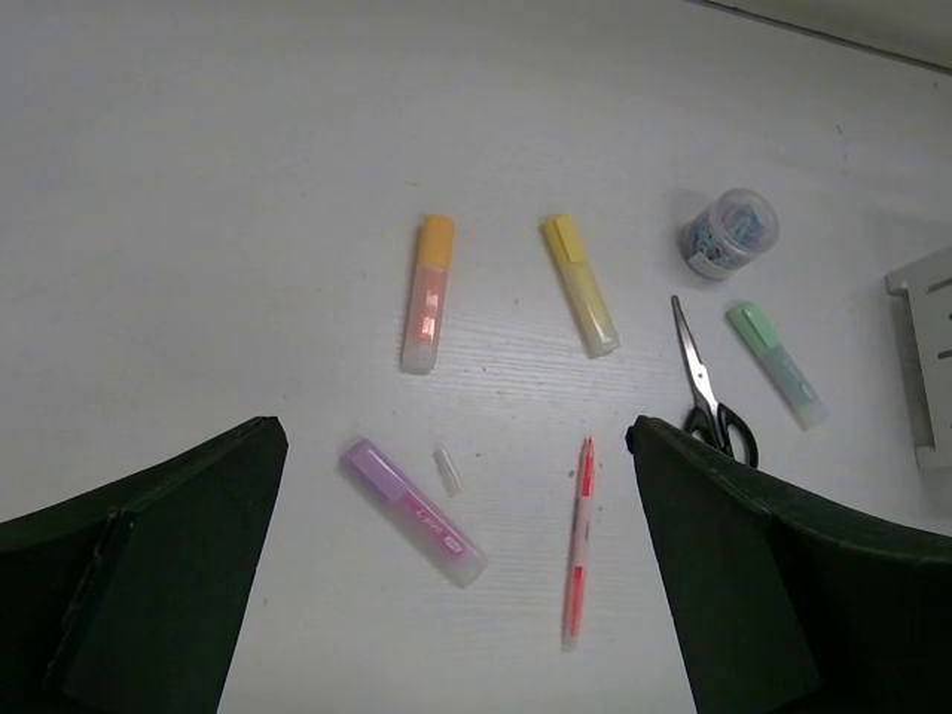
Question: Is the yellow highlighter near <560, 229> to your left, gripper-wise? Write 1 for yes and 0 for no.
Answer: 0

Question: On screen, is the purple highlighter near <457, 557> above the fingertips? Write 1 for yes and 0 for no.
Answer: 0

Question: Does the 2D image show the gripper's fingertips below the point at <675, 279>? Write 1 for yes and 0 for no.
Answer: 1

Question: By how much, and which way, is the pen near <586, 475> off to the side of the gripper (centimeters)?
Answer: right by 8.3 cm

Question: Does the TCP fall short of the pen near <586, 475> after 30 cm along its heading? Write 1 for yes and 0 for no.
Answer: 0

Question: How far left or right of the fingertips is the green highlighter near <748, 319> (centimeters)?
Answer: right by 23.0 cm

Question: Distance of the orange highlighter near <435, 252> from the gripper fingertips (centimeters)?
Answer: 29.4 cm

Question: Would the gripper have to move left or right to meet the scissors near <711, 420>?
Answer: right

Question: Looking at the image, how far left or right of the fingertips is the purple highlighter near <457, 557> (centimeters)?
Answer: left by 0.9 cm

